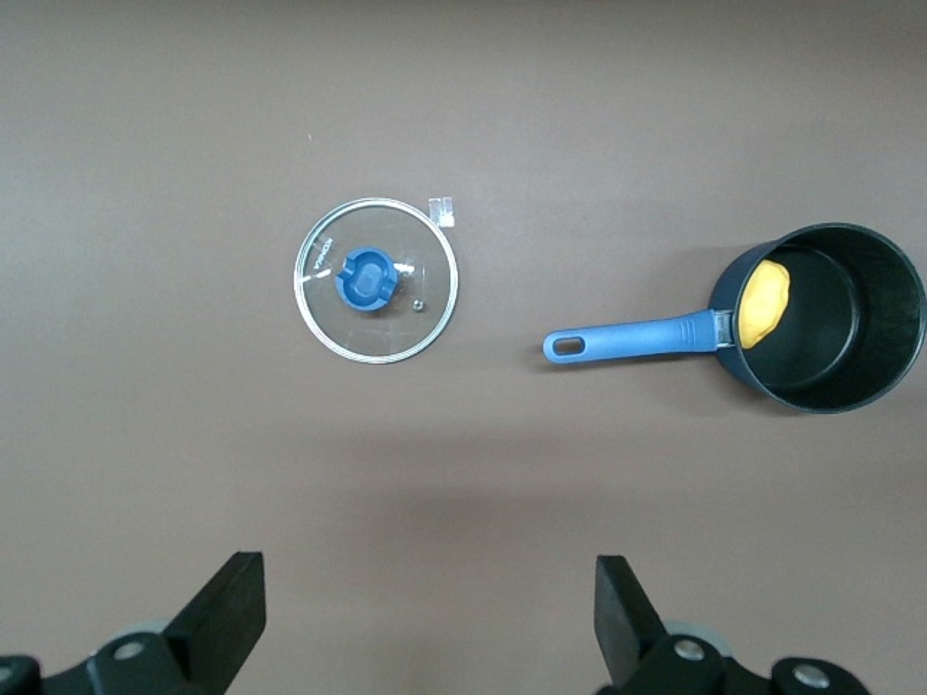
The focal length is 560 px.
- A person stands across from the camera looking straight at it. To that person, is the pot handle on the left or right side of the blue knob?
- Left.
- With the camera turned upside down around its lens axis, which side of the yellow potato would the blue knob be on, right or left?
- Right.
